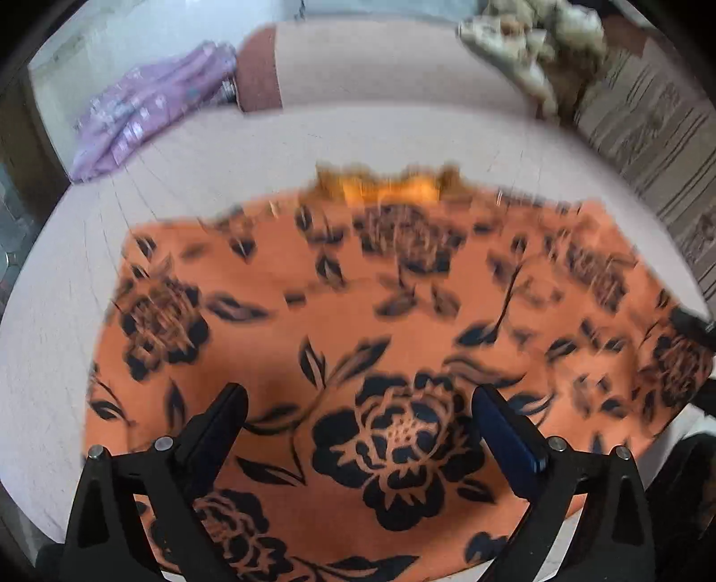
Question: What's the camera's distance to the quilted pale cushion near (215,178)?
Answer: 0.277 metres

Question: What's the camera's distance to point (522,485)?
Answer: 0.064 metres

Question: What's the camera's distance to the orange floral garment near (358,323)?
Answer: 0.145 metres

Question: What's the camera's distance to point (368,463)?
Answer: 0.106 metres

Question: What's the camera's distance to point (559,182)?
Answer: 0.287 metres

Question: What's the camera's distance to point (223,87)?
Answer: 0.411 metres

